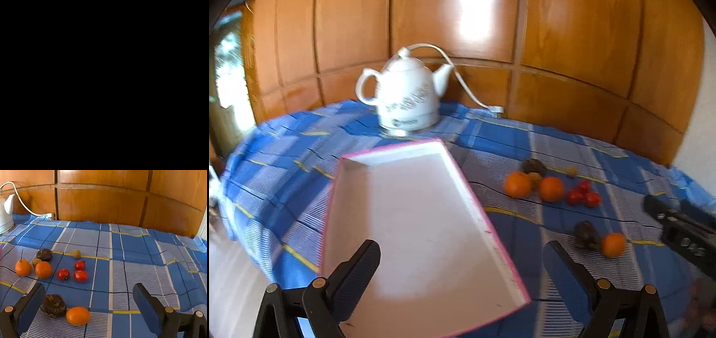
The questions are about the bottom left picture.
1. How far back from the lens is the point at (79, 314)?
0.174 m
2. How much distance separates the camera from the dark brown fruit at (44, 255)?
0.286 m
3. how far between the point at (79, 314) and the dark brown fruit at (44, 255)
0.184 m
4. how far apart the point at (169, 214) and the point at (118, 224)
0.265 m
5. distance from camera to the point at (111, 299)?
0.238 m
